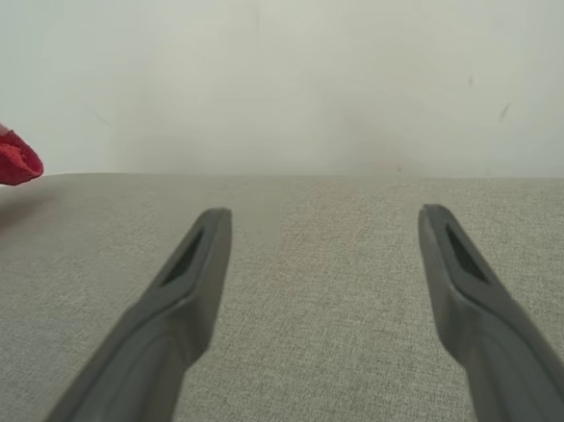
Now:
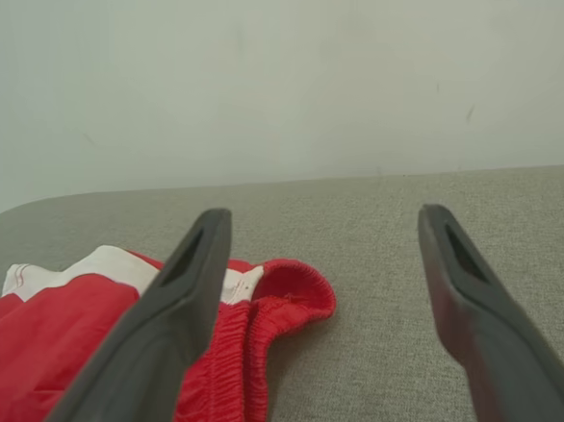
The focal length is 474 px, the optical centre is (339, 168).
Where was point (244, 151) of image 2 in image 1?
[256, 138]
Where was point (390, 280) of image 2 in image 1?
[403, 310]
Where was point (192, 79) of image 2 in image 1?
[205, 58]
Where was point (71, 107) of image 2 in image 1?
[79, 80]
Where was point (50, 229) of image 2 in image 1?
[40, 212]
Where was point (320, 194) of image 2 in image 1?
[332, 195]
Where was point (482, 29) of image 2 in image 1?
[525, 19]
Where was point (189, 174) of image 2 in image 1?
[197, 159]
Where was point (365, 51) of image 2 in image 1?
[392, 37]
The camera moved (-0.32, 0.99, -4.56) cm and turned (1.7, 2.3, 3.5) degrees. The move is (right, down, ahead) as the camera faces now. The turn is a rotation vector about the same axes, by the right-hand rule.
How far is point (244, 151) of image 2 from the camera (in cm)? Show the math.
Match in image 1: (256, 138)
Lens distortion: small
Without the rotation = (256, 138) rotated by (-1.7, -2.3, -3.5) degrees = (235, 158)
Disparity in x = 235 - 244 = -9 px, too small to triangulate
Estimated depth ≈ 64.5 cm
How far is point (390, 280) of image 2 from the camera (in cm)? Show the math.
Match in image 1: (403, 310)
Lens distortion: small
Without the rotation = (403, 310) rotated by (-1.7, -2.3, -3.5) degrees = (393, 321)
Disparity in y = 321 - 280 = 41 px
Pixels from centre = 321 - 168 = 153 px
Depth = (focal length * move down - pixels from centre * move ahead) / disparity = (474 * 0.99 - 153 * (-4.56)) / 41 = (469.26 - (-697.68)) / 41 = 1166.94 / 41 = 28.5 cm
